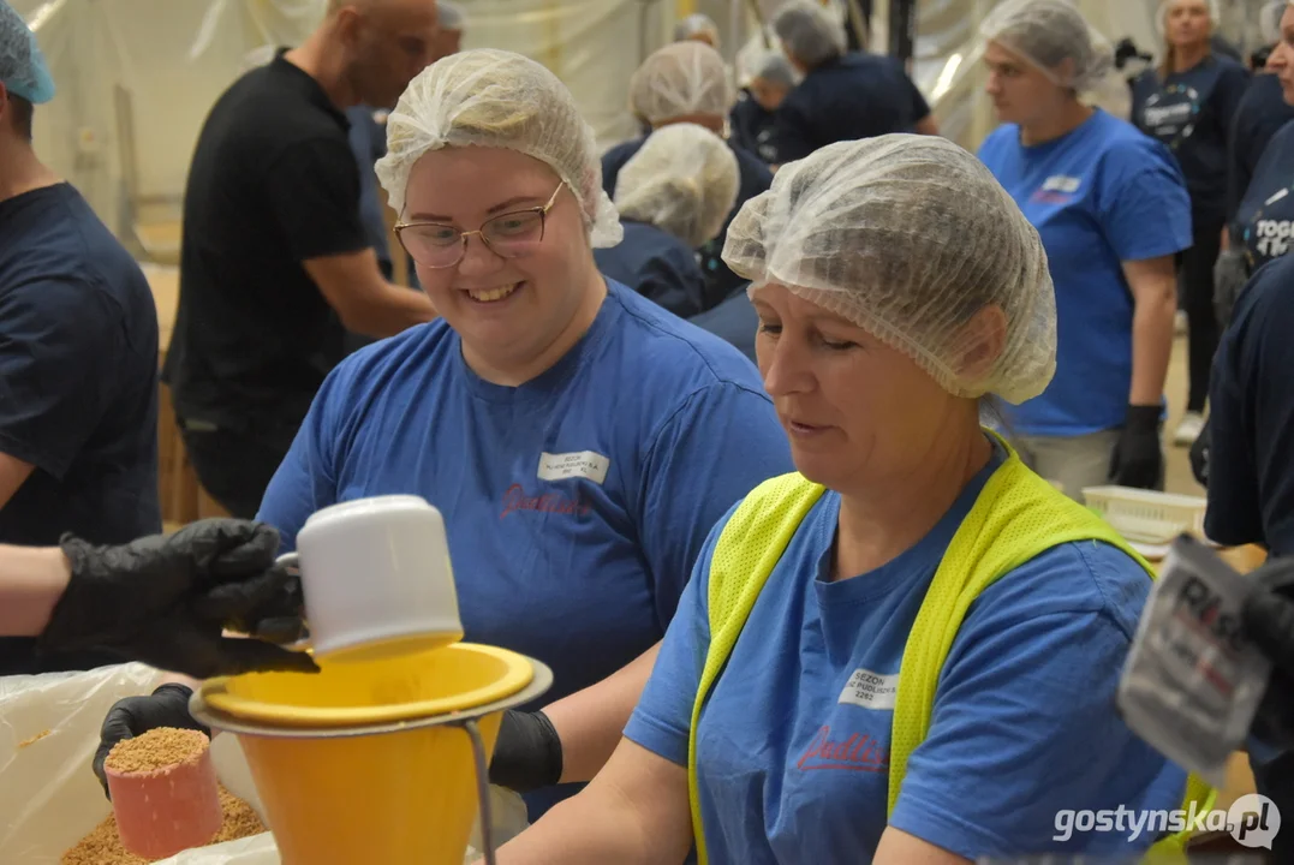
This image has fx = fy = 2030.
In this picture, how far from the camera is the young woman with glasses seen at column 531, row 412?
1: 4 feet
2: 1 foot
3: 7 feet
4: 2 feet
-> 3
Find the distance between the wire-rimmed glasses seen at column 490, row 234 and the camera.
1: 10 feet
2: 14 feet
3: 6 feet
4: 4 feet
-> 3
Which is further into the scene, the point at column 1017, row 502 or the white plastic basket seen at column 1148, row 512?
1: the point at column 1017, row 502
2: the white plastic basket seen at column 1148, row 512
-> 2
